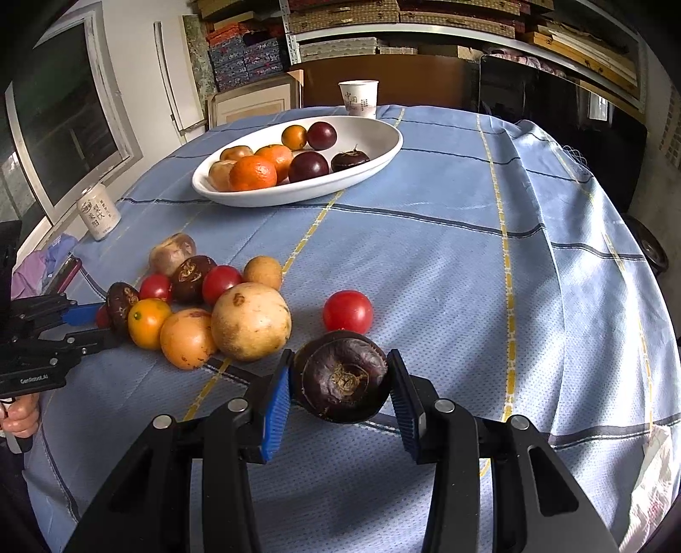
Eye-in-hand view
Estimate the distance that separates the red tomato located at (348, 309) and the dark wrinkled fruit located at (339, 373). 4.1 centimeters
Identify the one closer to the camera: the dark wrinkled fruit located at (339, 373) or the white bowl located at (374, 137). The dark wrinkled fruit
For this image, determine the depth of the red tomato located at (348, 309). 13.5 centimeters
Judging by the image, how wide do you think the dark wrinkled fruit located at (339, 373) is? 4.1 centimeters
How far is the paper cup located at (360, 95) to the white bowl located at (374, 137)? 16.2 centimeters
